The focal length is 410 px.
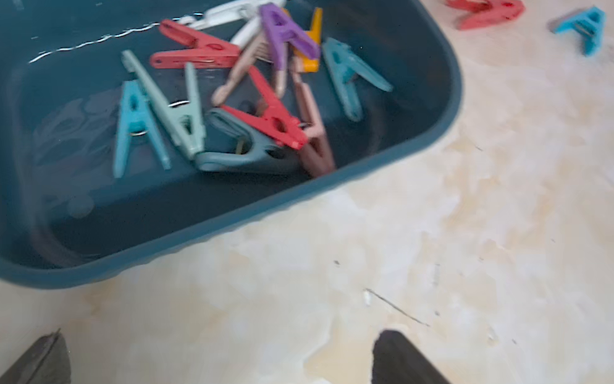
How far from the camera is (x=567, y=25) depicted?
0.36m

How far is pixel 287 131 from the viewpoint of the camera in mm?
226

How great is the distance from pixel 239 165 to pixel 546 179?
0.645 feet

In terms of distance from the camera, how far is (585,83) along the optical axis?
34.6 centimetres

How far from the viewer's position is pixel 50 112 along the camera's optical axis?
213mm

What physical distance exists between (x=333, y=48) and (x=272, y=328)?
165mm

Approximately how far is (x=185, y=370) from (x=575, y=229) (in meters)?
0.24

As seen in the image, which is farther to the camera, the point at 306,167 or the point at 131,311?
the point at 306,167

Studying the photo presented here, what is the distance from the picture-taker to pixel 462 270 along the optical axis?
26.2 cm

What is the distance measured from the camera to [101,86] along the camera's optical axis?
22.8 cm

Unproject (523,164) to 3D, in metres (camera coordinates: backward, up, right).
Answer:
(-0.302, 0.020, 0.132)

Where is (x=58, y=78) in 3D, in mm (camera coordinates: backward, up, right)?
(-220, 63, -150)

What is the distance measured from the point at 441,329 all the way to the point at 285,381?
8.6 centimetres

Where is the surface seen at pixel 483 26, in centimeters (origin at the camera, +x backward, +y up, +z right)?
(-34.0, 12.0, 13.0)

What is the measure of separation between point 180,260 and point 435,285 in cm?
13.8

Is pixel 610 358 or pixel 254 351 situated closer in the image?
pixel 254 351

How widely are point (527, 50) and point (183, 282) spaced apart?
0.972ft

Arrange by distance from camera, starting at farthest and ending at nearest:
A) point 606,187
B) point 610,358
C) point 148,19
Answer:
point 606,187 > point 610,358 > point 148,19

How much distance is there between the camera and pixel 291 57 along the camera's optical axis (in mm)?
271

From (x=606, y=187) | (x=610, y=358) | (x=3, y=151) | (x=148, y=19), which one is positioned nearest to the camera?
(x=3, y=151)

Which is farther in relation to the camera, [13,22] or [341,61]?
[341,61]

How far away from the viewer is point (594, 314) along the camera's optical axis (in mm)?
277

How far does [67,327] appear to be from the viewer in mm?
188
